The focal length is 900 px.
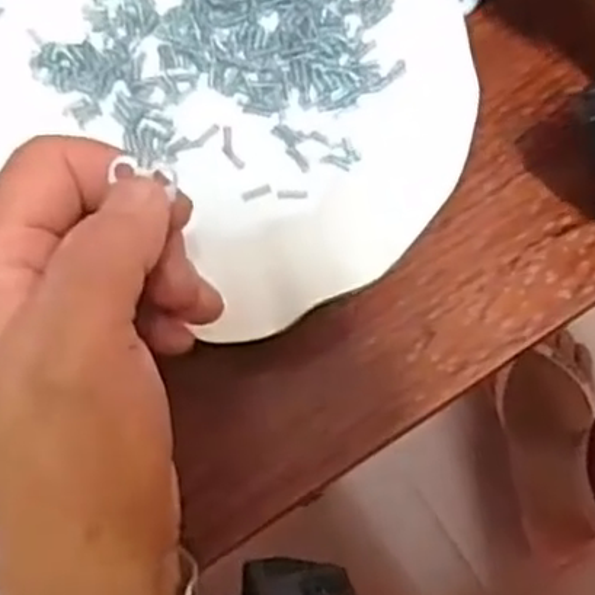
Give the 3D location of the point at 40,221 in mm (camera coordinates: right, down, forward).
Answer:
(-64, -19, 222)

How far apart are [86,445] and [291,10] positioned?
216mm

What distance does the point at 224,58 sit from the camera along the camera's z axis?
0.353 meters

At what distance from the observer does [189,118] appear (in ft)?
1.139

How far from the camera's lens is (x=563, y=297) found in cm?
32.5

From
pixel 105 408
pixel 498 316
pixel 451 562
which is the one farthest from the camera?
pixel 451 562

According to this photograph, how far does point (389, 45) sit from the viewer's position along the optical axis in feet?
1.119

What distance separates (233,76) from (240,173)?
1.67 inches

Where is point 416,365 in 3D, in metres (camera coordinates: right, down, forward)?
(0.042, 0.024, 0.315)

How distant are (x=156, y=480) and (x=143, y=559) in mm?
19

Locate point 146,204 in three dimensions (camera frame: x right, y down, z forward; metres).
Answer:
(-0.038, -0.024, 0.226)

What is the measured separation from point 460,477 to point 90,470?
664mm

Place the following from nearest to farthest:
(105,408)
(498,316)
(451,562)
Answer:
(105,408) < (498,316) < (451,562)

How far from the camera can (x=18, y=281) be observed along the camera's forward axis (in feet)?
0.700

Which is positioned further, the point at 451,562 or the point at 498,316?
the point at 451,562

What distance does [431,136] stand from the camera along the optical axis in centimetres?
32.5

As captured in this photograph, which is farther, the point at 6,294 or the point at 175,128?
the point at 175,128

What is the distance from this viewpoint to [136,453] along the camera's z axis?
208 millimetres

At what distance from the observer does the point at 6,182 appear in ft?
0.725

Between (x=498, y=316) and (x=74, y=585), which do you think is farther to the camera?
(x=498, y=316)

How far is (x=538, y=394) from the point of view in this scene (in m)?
0.790

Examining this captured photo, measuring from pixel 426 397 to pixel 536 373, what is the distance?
20.18 inches

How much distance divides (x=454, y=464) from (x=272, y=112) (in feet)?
1.812
